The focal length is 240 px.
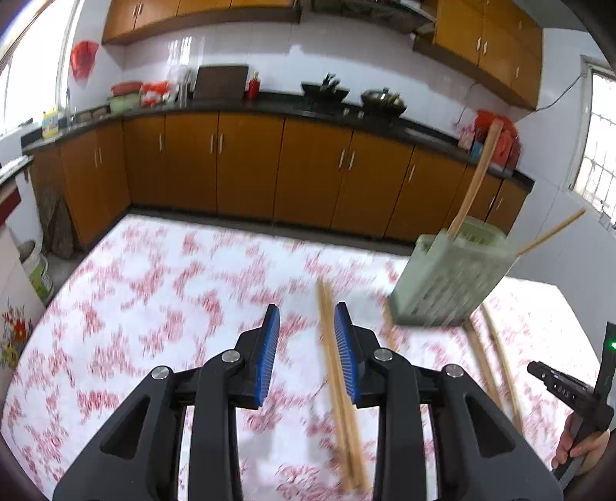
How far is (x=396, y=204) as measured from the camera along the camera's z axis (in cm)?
146.0

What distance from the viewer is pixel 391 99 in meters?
1.22

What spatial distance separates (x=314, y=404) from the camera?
196mm

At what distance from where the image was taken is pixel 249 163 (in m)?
1.32

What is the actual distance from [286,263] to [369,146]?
115.0 centimetres

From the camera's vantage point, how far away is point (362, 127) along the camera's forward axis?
1179mm

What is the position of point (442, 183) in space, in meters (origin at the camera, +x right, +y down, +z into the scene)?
(0.879, -0.438, 1.342)

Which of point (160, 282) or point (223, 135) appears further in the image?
point (223, 135)

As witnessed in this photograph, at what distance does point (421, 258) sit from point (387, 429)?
0.763 feet

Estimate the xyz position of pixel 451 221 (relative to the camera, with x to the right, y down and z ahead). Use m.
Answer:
(1.041, -0.211, 1.504)

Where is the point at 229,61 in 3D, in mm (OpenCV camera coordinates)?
(-614, -1472, 1347)

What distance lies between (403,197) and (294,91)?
1128mm

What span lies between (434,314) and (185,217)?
1659 millimetres

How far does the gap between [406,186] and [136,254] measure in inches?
57.32

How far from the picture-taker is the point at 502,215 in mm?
1421

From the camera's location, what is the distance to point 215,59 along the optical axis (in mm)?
1325

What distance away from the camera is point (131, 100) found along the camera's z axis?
3.992 ft

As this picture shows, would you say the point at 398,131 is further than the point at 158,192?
No

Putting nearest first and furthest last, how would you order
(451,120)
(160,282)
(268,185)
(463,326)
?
(160,282) < (463,326) < (268,185) < (451,120)

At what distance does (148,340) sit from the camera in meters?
0.21

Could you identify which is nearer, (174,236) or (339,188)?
(174,236)

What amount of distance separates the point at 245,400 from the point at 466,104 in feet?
7.74

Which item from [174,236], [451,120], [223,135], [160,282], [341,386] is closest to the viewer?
[341,386]
